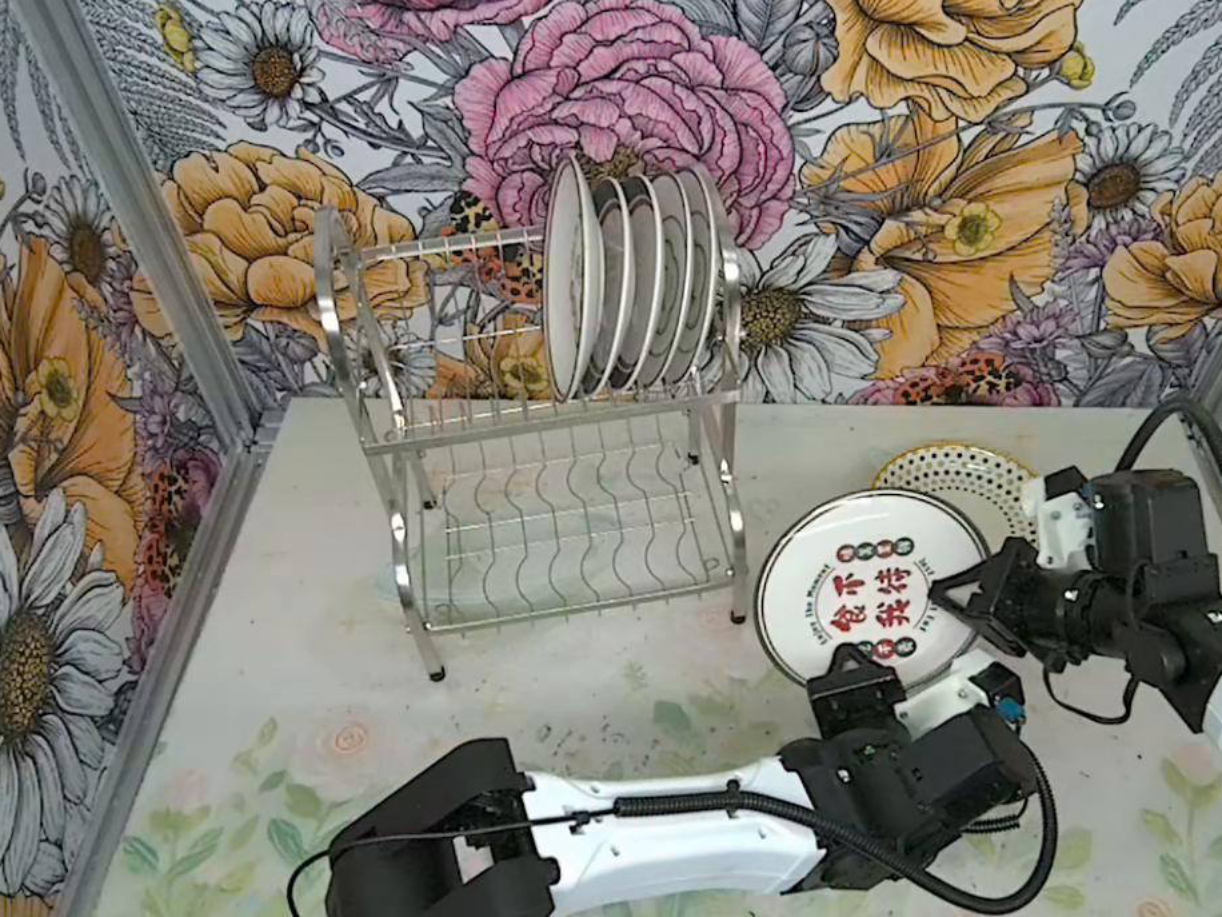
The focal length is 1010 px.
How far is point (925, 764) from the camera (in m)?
0.621
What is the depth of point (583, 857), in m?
0.481
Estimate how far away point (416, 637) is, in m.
0.952
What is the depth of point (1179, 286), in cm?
114.6
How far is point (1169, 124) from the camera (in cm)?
99.4
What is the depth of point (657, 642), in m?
1.030
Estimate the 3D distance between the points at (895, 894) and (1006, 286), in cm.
66.9
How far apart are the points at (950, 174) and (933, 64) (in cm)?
12.1
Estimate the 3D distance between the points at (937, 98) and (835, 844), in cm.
72.7
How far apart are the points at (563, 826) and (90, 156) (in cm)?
84.4
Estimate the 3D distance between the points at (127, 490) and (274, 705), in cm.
27.2
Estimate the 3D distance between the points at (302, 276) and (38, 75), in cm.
30.5
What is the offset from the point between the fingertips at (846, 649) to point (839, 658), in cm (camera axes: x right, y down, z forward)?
-0.8, 0.5, -1.8
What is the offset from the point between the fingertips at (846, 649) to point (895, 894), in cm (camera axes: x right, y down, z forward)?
5.1, 21.9, 5.1
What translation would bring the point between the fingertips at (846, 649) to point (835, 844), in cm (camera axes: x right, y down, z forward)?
-4.7, 7.4, -25.5
